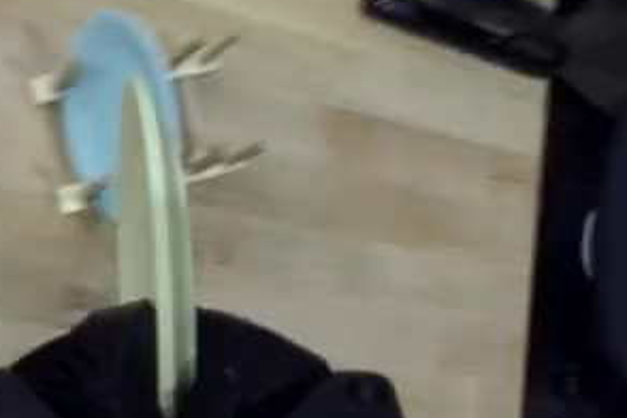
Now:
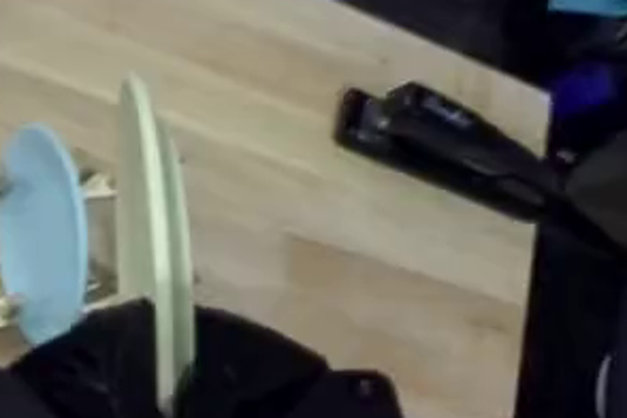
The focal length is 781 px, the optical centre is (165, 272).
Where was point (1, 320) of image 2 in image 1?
[78, 205]
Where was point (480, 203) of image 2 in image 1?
[496, 64]
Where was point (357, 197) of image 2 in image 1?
[384, 66]
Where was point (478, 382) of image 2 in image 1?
[501, 232]
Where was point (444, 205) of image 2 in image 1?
[464, 69]
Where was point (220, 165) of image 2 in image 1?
[259, 44]
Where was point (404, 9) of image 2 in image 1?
out of view
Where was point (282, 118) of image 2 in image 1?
out of view
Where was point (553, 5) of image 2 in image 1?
out of view
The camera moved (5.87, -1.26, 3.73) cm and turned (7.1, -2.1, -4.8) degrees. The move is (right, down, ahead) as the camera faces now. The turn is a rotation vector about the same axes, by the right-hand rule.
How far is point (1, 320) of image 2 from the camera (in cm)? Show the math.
Same point in image 1: (78, 205)
Lens distortion: small
Corrected for the turn = (78, 205) rotated by (-7.1, 2.1, 4.8) degrees = (109, 296)
Disparity in x = 109 - 1 = 108 px
Pixels from centre = 109 - 165 = -56 px
Depth = (focal length * move right - pixels from centre * move ahead) / disparity = (781 * 5.87 - (-56) * 3.73) / 108 = (4584.47 - (-208.88)) / 108 = 4793.35 / 108 = 44.4 cm
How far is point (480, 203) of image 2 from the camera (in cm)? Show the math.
Same point in image 1: (496, 64)
Lens distortion: small
Corrected for the turn = (496, 64) rotated by (-7.1, 2.1, 4.8) degrees = (535, 191)
Disparity in x = 535 - 480 = 55 px
Pixels from centre = 535 - 165 = 370 px
Depth = (focal length * move right - pixels from centre * move ahead) / disparity = (781 * 5.87 - 370 * 3.73) / 55 = (4584.47 - 1380.1) / 55 = 3204.37 / 55 = 58.3 cm
